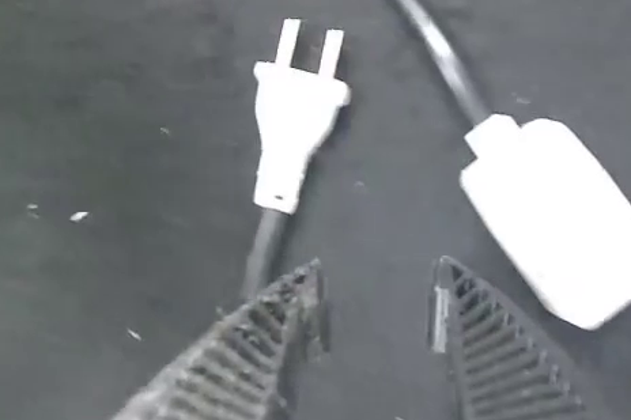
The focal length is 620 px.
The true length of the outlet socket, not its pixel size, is 5.9 cm.
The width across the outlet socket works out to 3.2 cm.
